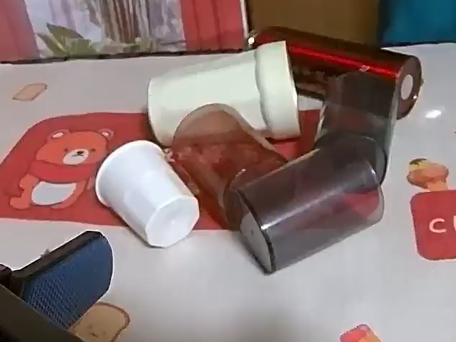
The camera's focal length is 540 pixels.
[request] in the picture, is the small white cup @ x=136, y=181 down or up relative to the red metallic cup @ x=317, y=57?
[A] up [B] down
[reply] [B]
[request] Suppose the fingers open to 0.09 meters. Is the small white cup @ x=136, y=181 narrow enough to slip between them?
[A] No [B] Yes
[reply] [B]
[request] Compared with the red metallic cup @ x=317, y=57, is the small white cup @ x=136, y=181 on the right or the left in the picture?
[A] right [B] left
[reply] [B]
